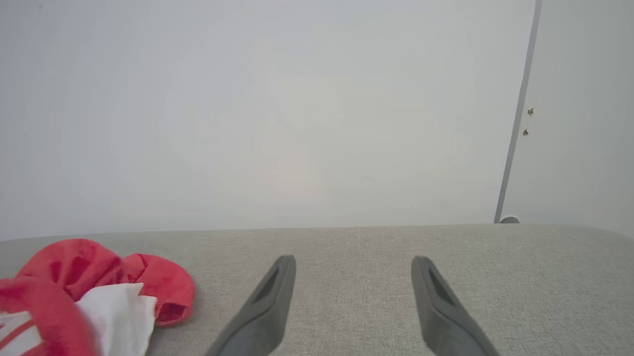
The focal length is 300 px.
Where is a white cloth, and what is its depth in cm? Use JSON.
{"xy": [117, 310], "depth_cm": 20.1}
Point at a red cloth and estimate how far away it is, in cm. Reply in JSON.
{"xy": [75, 263], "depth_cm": 22.4}
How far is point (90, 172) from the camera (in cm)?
55.3
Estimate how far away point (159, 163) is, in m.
0.546
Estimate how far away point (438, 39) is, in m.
0.455
